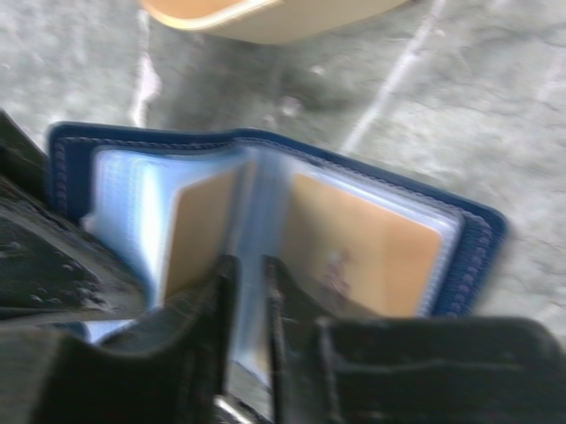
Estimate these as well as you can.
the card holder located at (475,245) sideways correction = Right: 6.2 centimetres.
